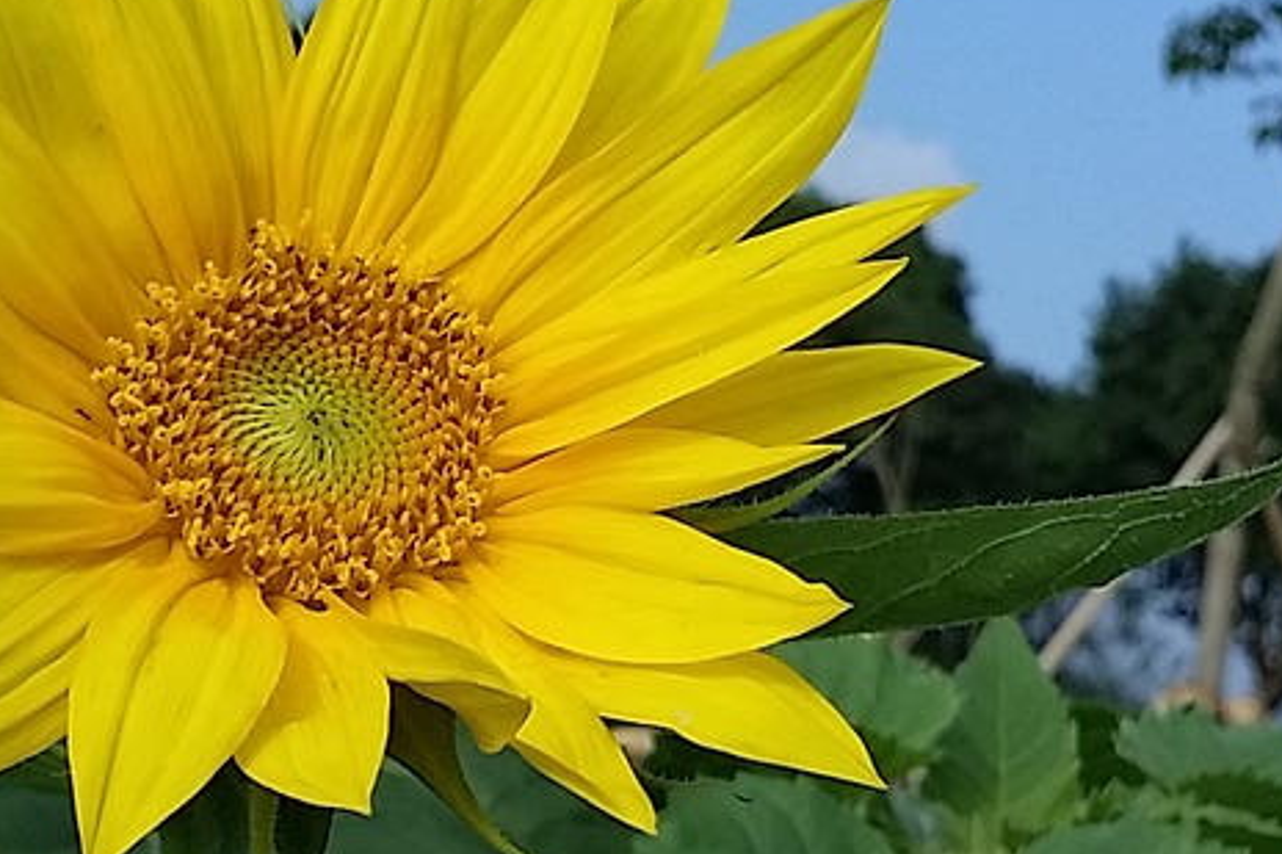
How far is the disc floret near (308, 421) from where the picture was taken? Answer: 53.9cm.
Estimate how far from the lens the yellow flower near (297, 335) is. Answer: 55.8cm.
The spot at pixel (285, 449) is how far from the camera? Answer: 53.5cm.
What's the z-distance of the spot at pixel (678, 114) from the camera? Answer: 55.3cm.
How far does the spot at pixel (388, 200) lie from the point of view of this shot? Answer: 56.6cm.
how far the disc floret near (308, 421) from the spot at pixel (388, 200) Answer: 4.0cm.
